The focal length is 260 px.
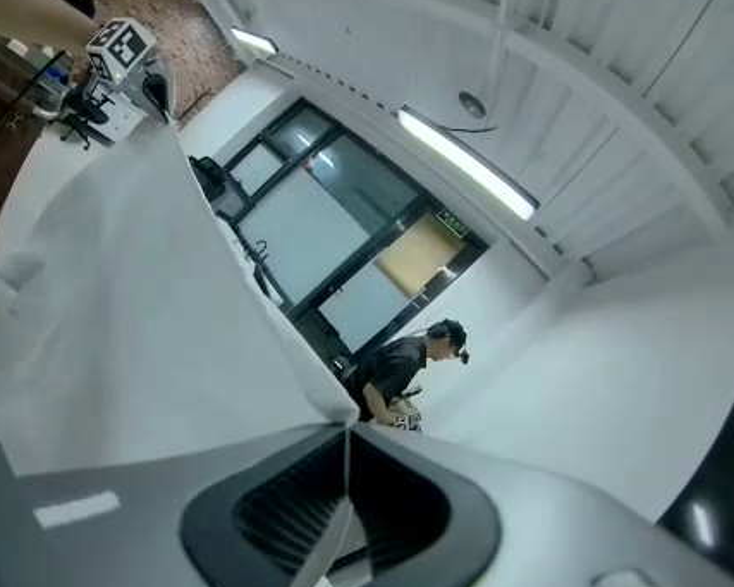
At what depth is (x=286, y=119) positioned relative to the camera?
3442 mm

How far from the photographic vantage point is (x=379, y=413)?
128.3cm

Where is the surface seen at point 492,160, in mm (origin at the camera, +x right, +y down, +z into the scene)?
(1087, -1136, 1997)

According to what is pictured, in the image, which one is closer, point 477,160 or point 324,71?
point 477,160

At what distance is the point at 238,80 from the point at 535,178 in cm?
468.7

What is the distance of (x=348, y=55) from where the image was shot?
221.2cm

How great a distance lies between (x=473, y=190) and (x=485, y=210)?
0.779 feet

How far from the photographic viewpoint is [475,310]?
225.5cm

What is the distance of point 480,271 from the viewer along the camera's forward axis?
7.581 feet

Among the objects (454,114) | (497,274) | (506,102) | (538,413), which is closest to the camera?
(538,413)

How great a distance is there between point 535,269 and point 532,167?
939 millimetres

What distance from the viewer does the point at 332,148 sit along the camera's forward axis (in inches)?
127.04

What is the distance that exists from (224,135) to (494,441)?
4.572 metres

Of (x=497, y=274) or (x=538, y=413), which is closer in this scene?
(x=538, y=413)

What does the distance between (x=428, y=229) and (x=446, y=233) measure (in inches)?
7.52

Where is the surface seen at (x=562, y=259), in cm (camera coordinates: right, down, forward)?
(179.2, -31.6, 207.2)

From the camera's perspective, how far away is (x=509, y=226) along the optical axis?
7.229 ft

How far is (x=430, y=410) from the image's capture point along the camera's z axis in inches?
76.91

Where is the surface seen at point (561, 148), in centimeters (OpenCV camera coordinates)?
(126.1, -92.8, 134.5)

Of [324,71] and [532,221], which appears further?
[324,71]

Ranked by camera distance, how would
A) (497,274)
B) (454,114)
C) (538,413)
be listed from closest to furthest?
(538,413) < (454,114) < (497,274)

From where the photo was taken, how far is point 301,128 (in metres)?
3.379

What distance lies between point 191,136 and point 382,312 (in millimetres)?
4039
